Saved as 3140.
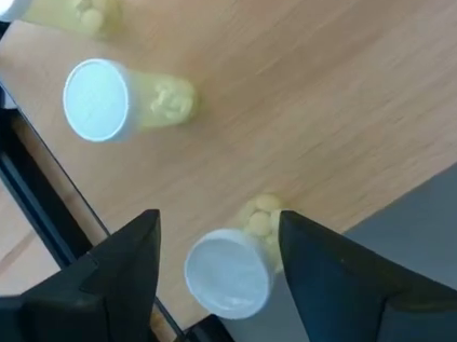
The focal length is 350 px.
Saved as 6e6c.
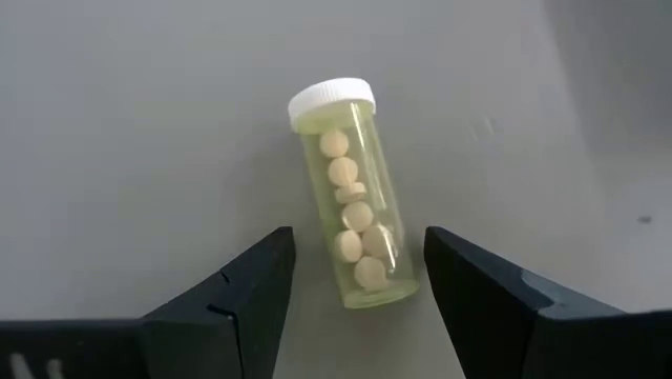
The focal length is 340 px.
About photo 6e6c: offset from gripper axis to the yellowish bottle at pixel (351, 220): left 5 mm; up 12 mm
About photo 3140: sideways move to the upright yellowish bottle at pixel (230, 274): right 2 mm
